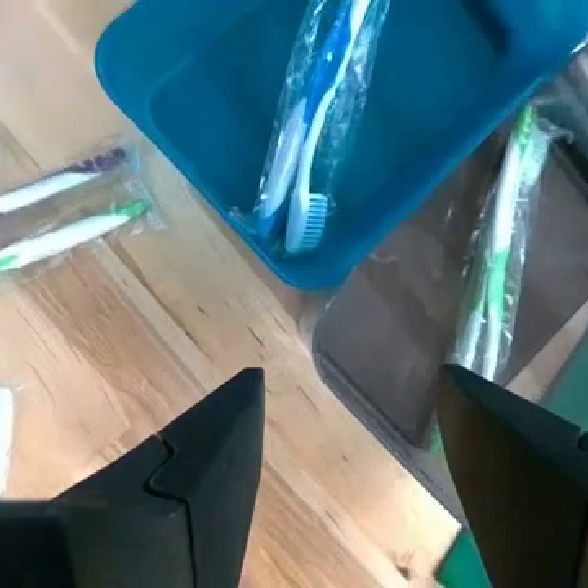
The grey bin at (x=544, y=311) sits 22.9 centimeters from the gripper's fingertips.
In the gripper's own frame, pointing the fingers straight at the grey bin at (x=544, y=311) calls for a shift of 12.3 centimeters right and 6.0 centimeters down.
